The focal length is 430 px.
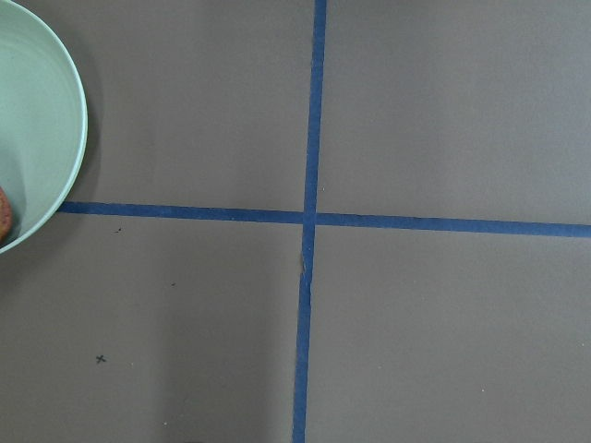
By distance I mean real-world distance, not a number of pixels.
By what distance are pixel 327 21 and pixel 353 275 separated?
21.8cm

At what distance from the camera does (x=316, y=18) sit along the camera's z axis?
1.209 ft

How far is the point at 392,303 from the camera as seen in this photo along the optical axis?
0.349 metres

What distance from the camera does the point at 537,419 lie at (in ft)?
1.113

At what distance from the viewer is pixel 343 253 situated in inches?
13.91

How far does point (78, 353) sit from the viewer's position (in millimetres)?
355

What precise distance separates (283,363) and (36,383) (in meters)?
0.206

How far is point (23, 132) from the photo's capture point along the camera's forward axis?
36.5cm

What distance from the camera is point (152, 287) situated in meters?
0.357

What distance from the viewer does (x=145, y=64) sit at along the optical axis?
1.216 feet

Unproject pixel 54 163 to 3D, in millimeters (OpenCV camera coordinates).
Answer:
(-202, -47, 357)

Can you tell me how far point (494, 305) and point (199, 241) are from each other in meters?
0.247

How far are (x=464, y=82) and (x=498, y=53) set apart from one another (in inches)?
1.51

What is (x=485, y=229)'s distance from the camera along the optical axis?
1.151 ft

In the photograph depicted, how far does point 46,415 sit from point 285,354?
20.5 centimetres

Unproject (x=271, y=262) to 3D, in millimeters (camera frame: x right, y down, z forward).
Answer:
(-21, 35, 355)

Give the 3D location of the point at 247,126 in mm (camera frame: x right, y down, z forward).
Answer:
(-41, -79, 363)

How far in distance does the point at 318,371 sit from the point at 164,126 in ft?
0.794
